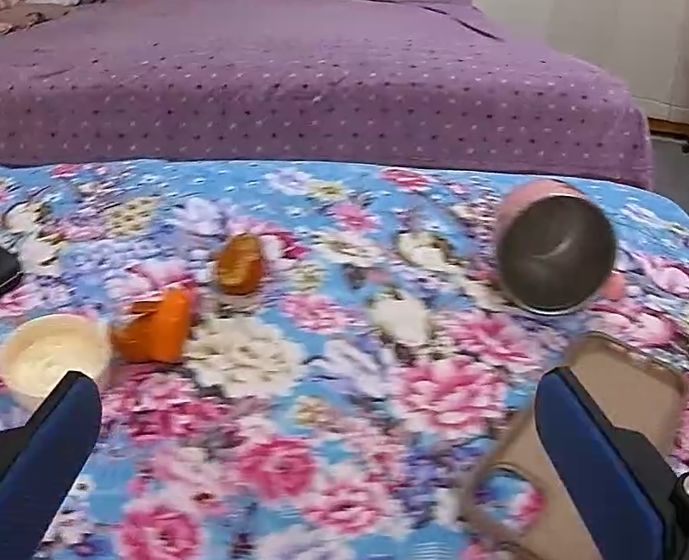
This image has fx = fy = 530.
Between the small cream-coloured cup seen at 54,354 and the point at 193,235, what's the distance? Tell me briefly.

My estimate is 13.7 centimeters.

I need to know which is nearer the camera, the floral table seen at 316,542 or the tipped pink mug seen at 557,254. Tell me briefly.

The floral table is closer to the camera.

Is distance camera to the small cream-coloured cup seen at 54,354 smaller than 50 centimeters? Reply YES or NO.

YES

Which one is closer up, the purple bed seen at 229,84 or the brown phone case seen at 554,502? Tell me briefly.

The brown phone case is the nearer one.

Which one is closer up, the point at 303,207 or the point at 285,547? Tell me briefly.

That's the point at 285,547.

